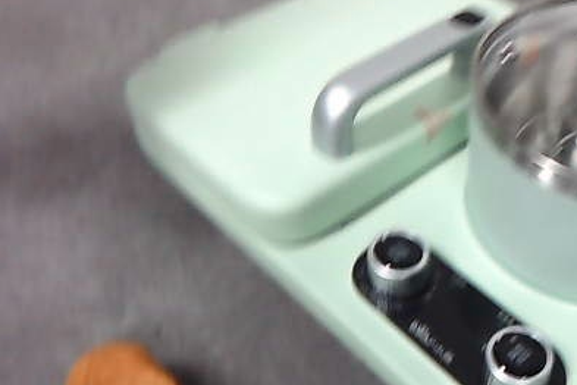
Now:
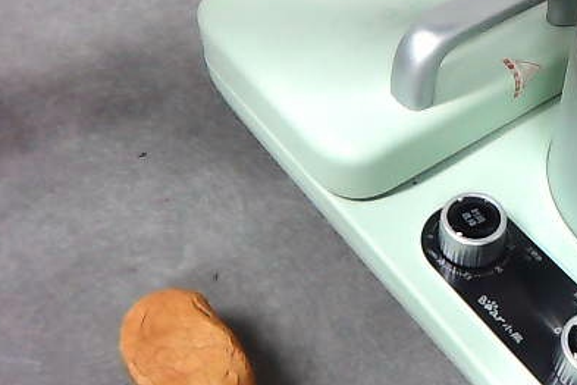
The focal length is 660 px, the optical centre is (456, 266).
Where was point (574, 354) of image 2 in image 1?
[501, 367]
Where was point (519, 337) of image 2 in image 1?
[450, 355]
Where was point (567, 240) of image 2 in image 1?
[488, 265]
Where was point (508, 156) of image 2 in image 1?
[429, 195]
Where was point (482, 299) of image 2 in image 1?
[413, 324]
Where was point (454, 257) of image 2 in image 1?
[384, 290]
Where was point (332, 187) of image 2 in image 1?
[264, 236]
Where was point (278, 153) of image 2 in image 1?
[212, 210]
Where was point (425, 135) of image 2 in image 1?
[348, 181]
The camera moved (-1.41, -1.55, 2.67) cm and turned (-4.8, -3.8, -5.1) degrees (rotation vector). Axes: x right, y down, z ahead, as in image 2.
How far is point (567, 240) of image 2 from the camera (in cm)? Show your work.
In image 1: (488, 265)
Lens distortion: small
With the camera's turn undone = (488, 265) rotated by (4.8, 3.8, 5.1) degrees = (535, 214)
Parallax in x = 535 - 567 = -32 px
Pixels from centre = 535 - 456 = 79 px
Depth = (focal length * move right - pixels from centre * move ahead) / parallax = (660 * (-1.41) - 79 * 2.67) / (-32) = (-930.6 - 210.93) / (-32) = -1141.53 / (-32) = 35.7 cm
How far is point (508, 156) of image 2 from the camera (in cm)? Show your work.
In image 1: (429, 195)
Lens distortion: small
With the camera's turn undone = (429, 195) rotated by (4.8, 3.8, 5.1) degrees = (482, 138)
Parallax in x = 482 - 508 = -26 px
Pixels from centre = 482 - 456 = 26 px
Depth = (focal length * move right - pixels from centre * move ahead) / parallax = (660 * (-1.41) - 26 * 2.67) / (-26) = (-930.6 - 69.42) / (-26) = -1000.02 / (-26) = 38.5 cm
